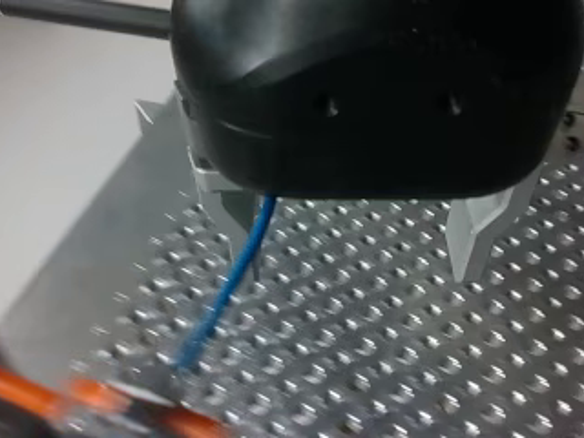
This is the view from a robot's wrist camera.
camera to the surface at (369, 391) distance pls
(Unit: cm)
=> 24.4
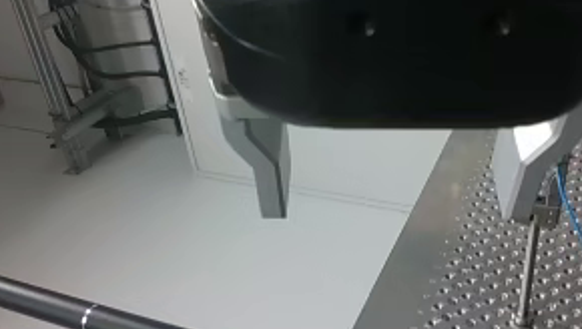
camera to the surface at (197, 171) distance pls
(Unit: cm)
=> 207.5
